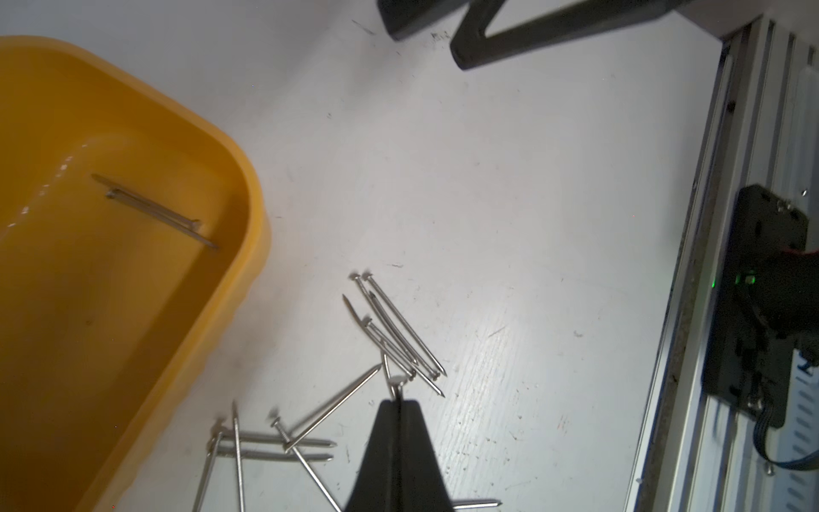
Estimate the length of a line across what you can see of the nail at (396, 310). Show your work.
Actual span ≈ 8.9 cm
Endpoints: (365, 273), (446, 372)
Span in pixels = √((446 − 365)² + (372 − 273)²) = 128 px
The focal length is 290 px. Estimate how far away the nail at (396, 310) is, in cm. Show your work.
Distance = focal length × actual span / span in pixels = 290 × 8.9 / 128 = 20.2 cm
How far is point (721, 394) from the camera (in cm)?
23.6
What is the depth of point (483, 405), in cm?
21.0
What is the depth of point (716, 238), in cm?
27.3
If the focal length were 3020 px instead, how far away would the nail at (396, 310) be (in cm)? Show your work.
Distance = focal length × actual span / span in pixels = 3020 × 8.9 / 128 = 210.0 cm
